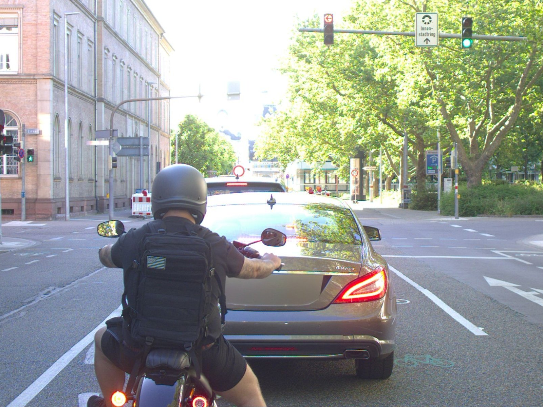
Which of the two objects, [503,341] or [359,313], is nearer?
[359,313]

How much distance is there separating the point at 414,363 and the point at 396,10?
44.2 m

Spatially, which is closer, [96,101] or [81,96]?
[81,96]

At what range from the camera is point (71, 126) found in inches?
2015

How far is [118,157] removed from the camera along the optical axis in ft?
208

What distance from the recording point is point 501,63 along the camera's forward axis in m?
58.5

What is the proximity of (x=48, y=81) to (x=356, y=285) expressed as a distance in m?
41.9

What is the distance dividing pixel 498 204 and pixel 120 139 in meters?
21.6

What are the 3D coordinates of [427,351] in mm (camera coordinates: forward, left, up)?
(10605, -1425, -1342)

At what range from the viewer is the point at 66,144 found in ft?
167

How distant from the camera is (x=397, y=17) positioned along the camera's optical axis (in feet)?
173

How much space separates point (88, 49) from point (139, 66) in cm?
1684

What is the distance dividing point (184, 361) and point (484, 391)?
4295mm

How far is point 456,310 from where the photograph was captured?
46.4 feet

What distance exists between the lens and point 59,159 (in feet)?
159

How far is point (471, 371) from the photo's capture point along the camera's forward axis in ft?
31.3

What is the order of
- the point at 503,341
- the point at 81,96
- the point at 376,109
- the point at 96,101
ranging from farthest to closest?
1. the point at 376,109
2. the point at 96,101
3. the point at 81,96
4. the point at 503,341

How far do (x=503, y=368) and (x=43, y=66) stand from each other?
1610 inches

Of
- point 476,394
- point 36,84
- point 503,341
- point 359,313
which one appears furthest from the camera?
point 36,84

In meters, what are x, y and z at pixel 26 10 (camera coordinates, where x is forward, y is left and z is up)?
(48.35, 10.16, 7.99)

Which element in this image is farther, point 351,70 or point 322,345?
point 351,70

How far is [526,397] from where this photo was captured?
844 cm

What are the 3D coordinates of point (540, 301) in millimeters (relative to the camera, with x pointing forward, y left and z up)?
(15571, -3599, -1298)
